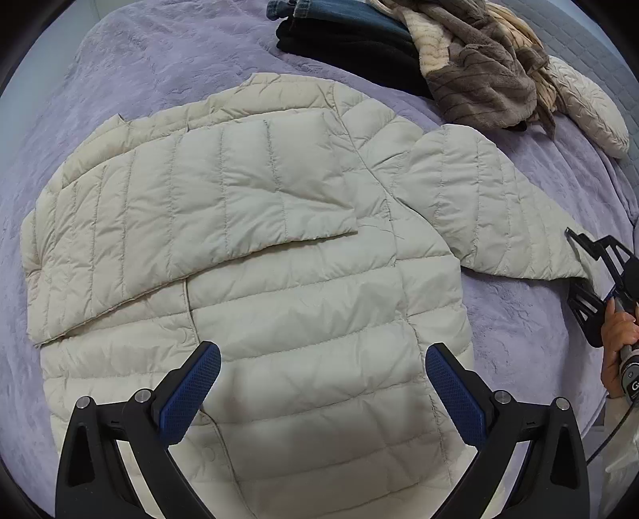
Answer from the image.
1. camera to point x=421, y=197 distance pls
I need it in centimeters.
17.5 cm.
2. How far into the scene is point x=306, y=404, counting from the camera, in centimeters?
12.2 cm.
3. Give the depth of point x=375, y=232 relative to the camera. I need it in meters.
0.159 m.
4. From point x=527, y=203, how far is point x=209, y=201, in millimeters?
307 mm.
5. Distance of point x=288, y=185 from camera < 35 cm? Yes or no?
Yes.
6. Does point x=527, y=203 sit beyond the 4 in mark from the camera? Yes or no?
Yes.
